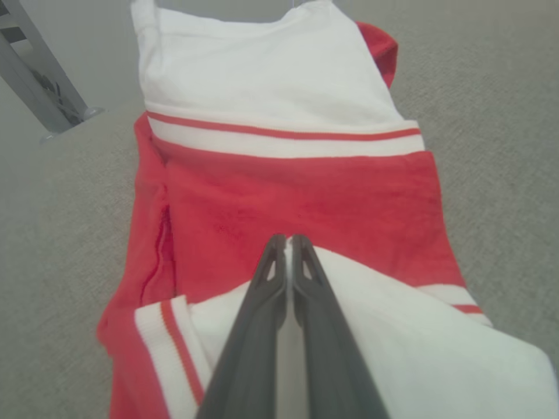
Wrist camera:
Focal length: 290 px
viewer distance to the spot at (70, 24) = 43 cm
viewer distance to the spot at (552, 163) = 17 cm
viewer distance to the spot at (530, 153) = 17 cm
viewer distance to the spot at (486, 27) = 28 cm
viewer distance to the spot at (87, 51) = 46 cm
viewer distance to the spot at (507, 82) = 22 cm
